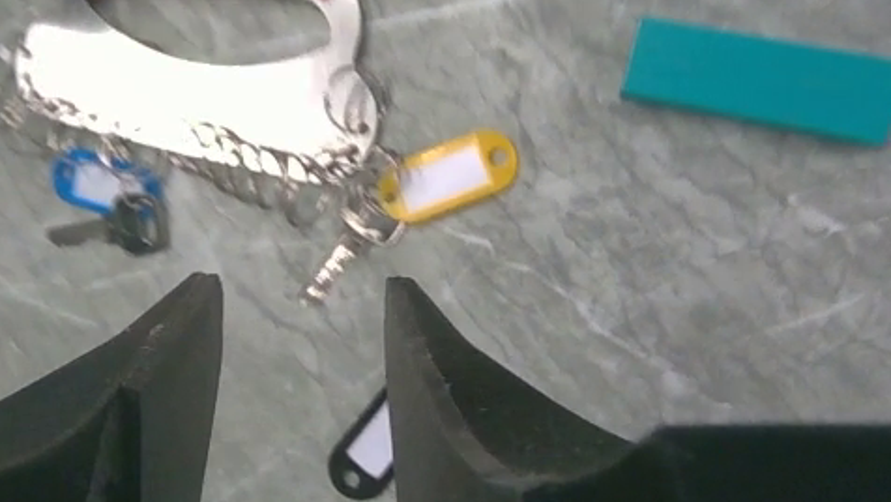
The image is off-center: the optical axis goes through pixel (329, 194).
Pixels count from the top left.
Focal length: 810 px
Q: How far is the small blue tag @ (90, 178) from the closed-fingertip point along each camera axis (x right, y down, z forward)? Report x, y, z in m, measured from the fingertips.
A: (-0.088, -0.025, 0.172)
